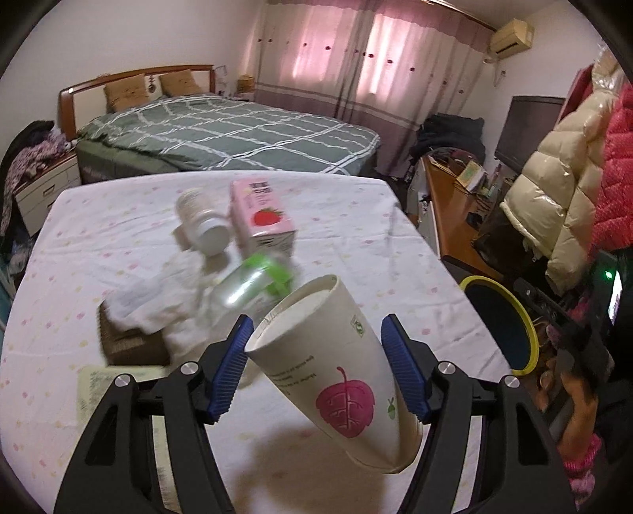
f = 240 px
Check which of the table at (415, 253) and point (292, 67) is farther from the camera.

point (292, 67)

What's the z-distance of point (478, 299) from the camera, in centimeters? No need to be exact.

43 centimeters

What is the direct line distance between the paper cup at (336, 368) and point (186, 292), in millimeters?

131 millimeters

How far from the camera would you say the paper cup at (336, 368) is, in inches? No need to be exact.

3 inches

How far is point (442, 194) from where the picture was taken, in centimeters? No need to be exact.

117 centimeters

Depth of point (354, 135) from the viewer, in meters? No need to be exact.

1.68 meters

